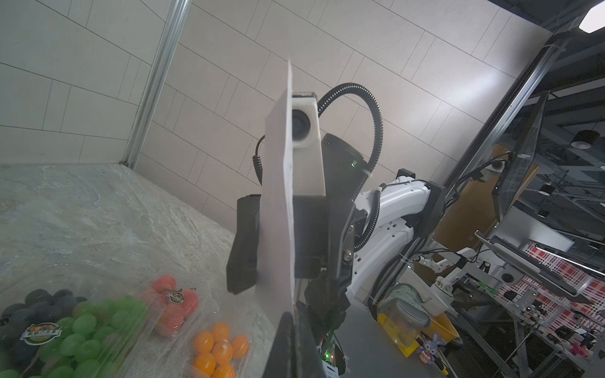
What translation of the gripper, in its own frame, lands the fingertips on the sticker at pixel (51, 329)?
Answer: Left 22.9 cm, down 10.5 cm, forward 6.2 cm.
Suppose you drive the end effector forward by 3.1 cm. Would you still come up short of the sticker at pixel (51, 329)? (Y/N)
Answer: Y.
